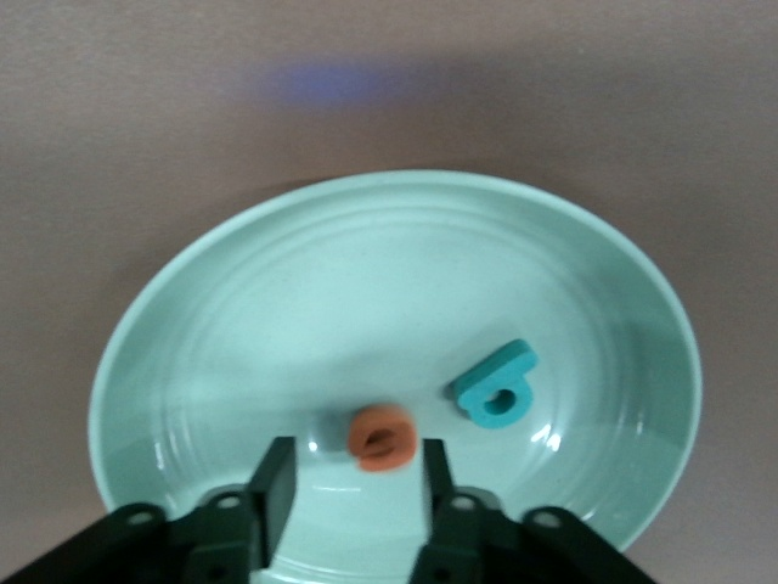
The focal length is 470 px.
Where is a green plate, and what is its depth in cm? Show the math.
Pixel: (184, 305)
Edges: (95, 377), (702, 377)
Apparent span = 702 − 95 = 607 px
Physical span ≈ 18.4 cm
Distance from the camera = focal length × physical span / apparent span = 470 × 18.4 / 607 = 14.2 cm
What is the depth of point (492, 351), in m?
0.17
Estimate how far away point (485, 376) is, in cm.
16.3
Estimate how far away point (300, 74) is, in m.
0.13
